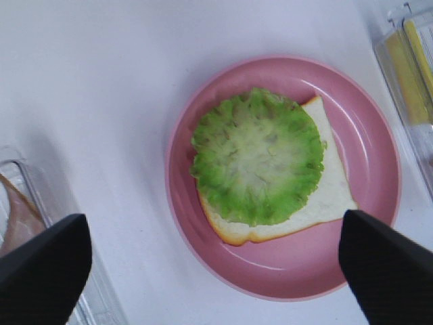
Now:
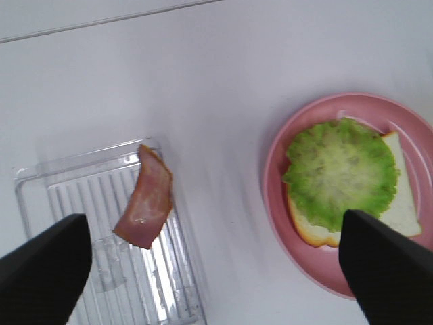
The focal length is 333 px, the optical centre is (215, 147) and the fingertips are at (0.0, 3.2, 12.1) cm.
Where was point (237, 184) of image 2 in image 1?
[141, 185]
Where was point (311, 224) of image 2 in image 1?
[228, 221]
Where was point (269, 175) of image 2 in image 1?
[177, 168]
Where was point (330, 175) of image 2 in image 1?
[246, 160]
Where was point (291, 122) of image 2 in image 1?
[197, 101]
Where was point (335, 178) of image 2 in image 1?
[251, 162]
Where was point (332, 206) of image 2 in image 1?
[251, 195]
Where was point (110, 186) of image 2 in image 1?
out of view
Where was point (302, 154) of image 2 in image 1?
[211, 139]
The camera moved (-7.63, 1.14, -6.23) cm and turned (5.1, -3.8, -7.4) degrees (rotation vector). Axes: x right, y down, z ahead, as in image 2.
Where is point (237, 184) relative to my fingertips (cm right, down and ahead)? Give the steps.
In image 1: (141, 185)
Lens distortion: small
Corrected for the turn = (141, 185) rotated by (-5.1, 3.8, 7.4) degrees = (157, 206)
Parallax in x = 157 - 237 = -80 px
Pixels from centre = 157 - 215 = -58 px
Depth = (focal length * move right - pixels from centre * move ahead) / parallax = (333 * (-7.63) - (-58) * (-6.23)) / (-80) = (-2540.79 - 361.34) / (-80) = -2902.13 / (-80) = 36.3 cm
Right of the camera = (x - centre x) * depth / focal length = (237 - 215) * 36.3 / 333 = 2.4 cm
Down from the camera = (y - centre y) * depth / focal length = (184 - 147) * 36.3 / 333 = 4.0 cm
Offset = (right, down, depth) - fingertips = (2.4, 4.0, 36.3) - (0.0, 3.2, 12.1) = (2.4, 0.8, 24.2) cm
Is that point where the fingertips would close? no
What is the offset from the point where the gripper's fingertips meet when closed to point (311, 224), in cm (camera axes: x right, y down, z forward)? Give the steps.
In image 1: (228, 221)
Lens distortion: small
Corrected for the turn = (228, 221) rotated by (-5.1, 3.8, 7.4) degrees = (239, 256)
Parallax in x = 239 - 311 = -72 px
Pixels from centre = 239 - 215 = 24 px
Depth = (focal length * move right - pixels from centre * move ahead) / parallax = (333 * (-7.63) - 24 * (-6.23)) / (-72) = (-2540.79 - (-149.52)) / (-72) = -2391.27 / (-72) = 33.2 cm
Right of the camera = (x - centre x) * depth / focal length = (311 - 215) * 33.2 / 333 = 9.6 cm
Down from the camera = (y - centre y) * depth / focal length = (224 - 147) * 33.2 / 333 = 7.7 cm
Offset = (right, down, depth) - fingertips = (9.6, 7.7, 33.2) - (0.0, 3.2, 12.1) = (9.6, 4.5, 21.1) cm
Is that point where the fingertips would close? no
